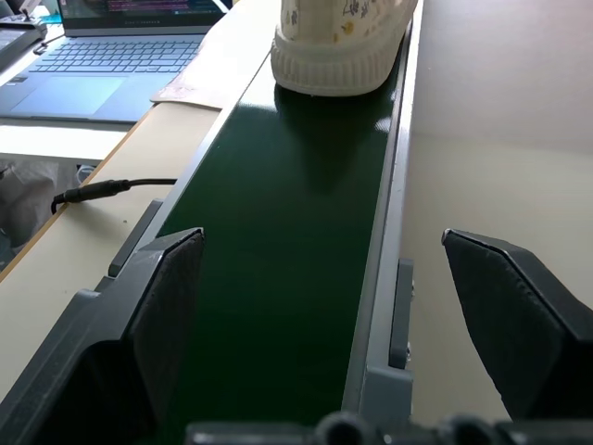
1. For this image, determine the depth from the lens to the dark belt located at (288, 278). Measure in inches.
5.0 in
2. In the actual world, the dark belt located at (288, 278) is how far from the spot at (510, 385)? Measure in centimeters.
7.2 cm
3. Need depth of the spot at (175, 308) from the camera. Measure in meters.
0.077 m
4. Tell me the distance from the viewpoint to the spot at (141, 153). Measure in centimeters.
27.5 cm
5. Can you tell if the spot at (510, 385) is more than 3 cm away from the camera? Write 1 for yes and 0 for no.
1
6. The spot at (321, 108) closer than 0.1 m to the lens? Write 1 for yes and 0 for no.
0
